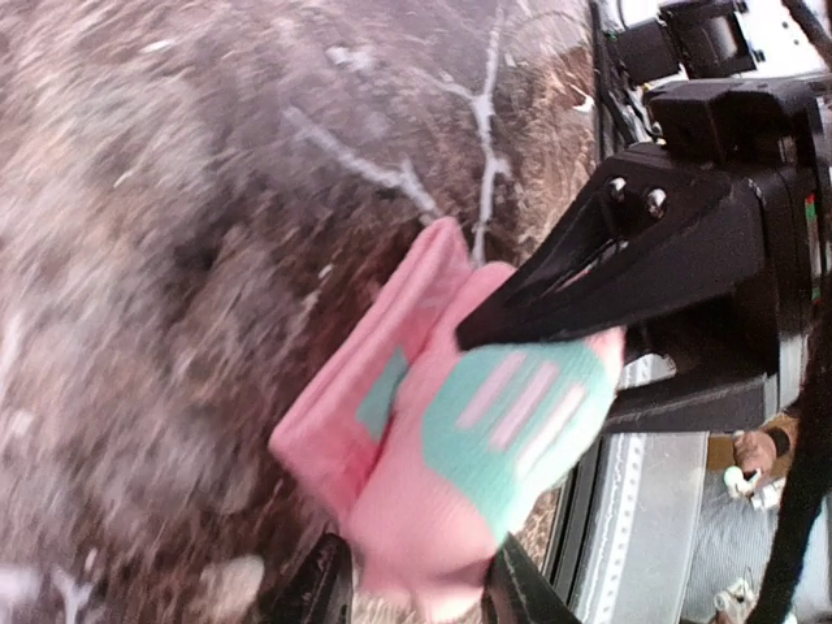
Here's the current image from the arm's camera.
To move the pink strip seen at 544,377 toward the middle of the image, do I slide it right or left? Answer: left
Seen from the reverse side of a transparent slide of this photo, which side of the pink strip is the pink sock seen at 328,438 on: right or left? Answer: right
